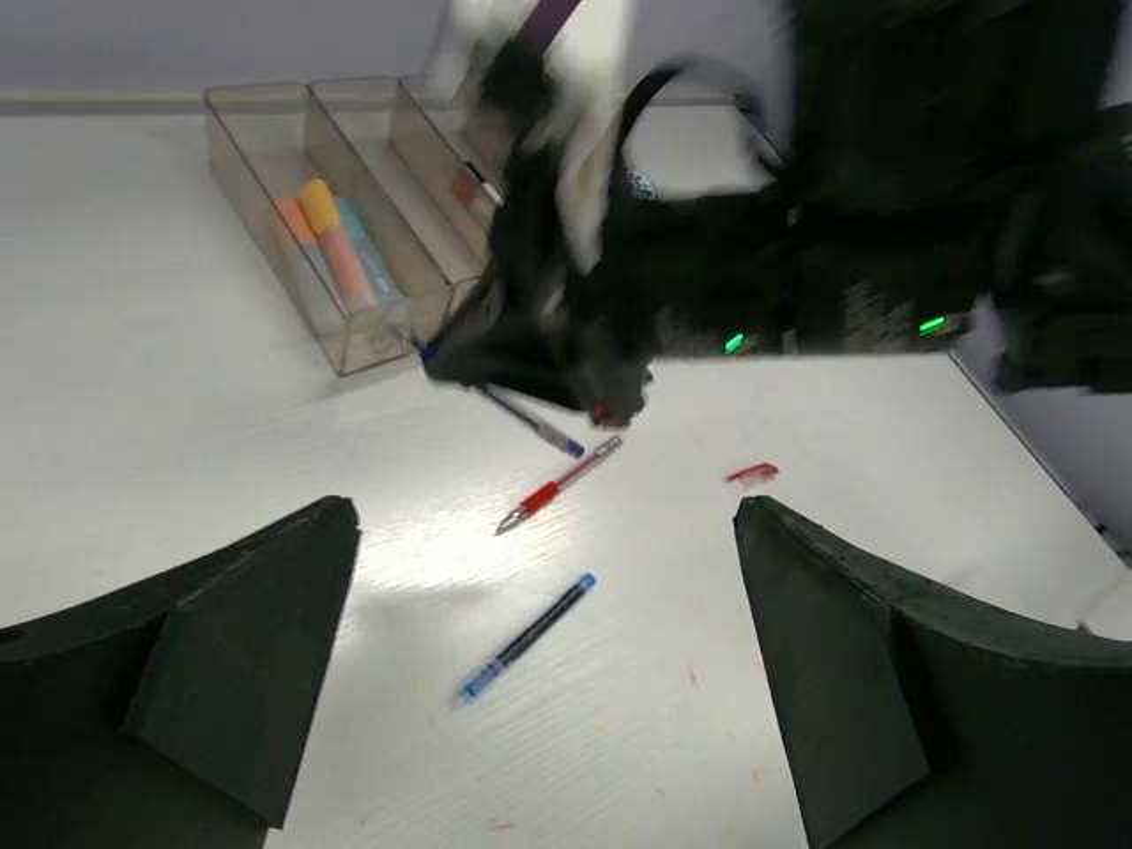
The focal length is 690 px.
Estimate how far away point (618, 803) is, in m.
0.39
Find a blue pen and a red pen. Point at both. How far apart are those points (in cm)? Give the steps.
Blue pen: pixel (588, 582), depth ≈ 45.3 cm
Red pen: pixel (549, 490), depth ≈ 47.9 cm
Offset across the image ≈ 6.4 cm
Depth offset = 47.9 - 45.3 = 2.6 cm
Total distance = sqrt(offset across the image^2 + depth offset^2) = sqrt(6.4^2 + 2.6^2) = 6.9 cm
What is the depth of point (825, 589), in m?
0.10
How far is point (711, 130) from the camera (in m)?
0.84
